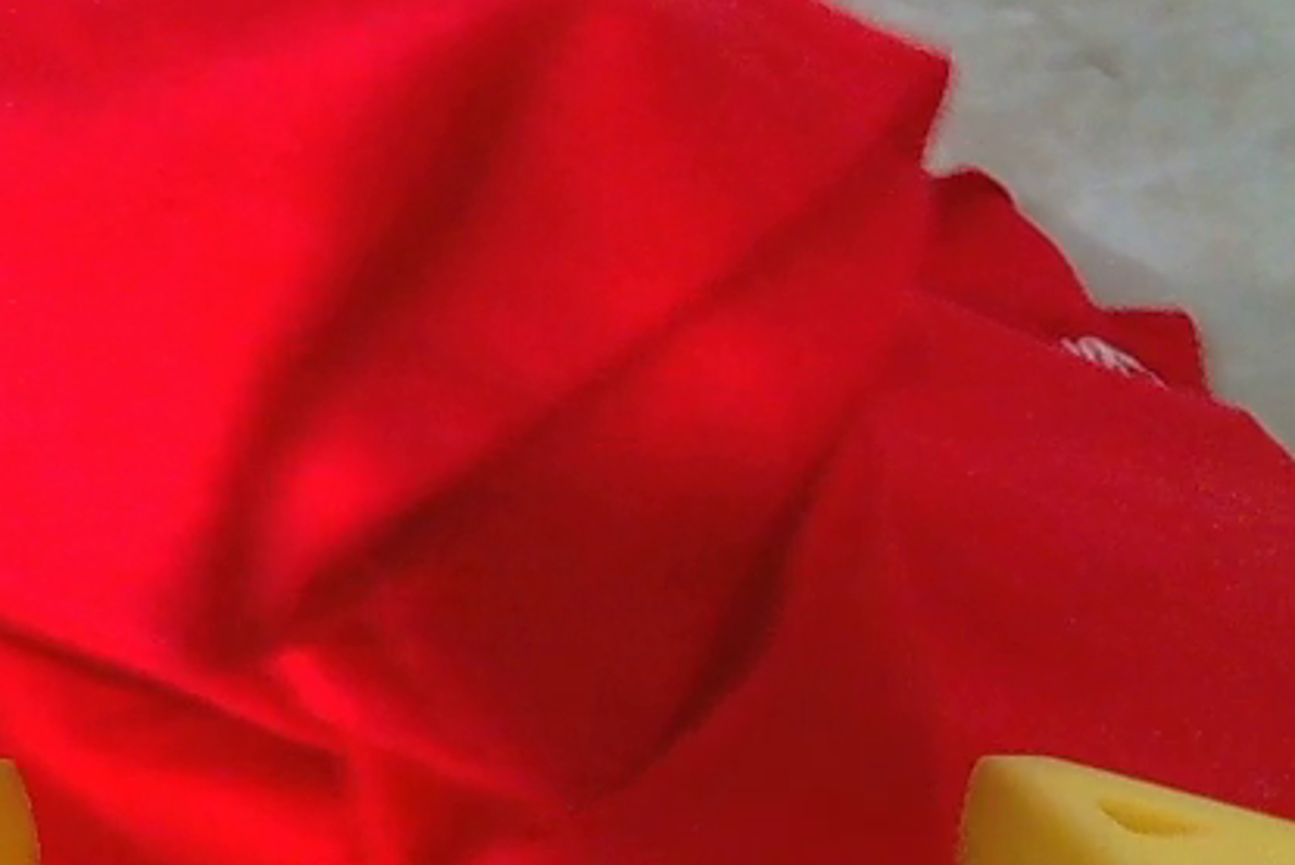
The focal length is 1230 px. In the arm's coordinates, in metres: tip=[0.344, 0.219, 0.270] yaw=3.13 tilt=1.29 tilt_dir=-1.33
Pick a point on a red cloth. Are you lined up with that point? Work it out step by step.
Red cloth: pixel (438, 420)
Where the gripper would land if lowered vertically: below the image
Offset right in the image ≈ 0.010 m
Offset up in the image ≈ 0.023 m
Image right, in the arm's axes = (cos(yaw), sin(yaw)) = (cos(3.13), sin(3.13)) = (-1.000, 0.012)
Image up, in the arm's axes = (-sin(yaw), cos(yaw)) = (-0.012, -1.000)
Move = offset right × image right + offset up × image up = 0.010 × (-1.000, 0.012) + 0.023 × (-0.012, -1.000) = (-0.010, -0.023) m
Target = tip + move = (0.344, 0.219) + (-0.010, -0.023) = (0.334, 0.196) m
Distance to move = √((-0.010)² + (-0.023)²) = 0.025 m
Lined up (within 0.02 m)? 0.025 ≥ 0.02, so no
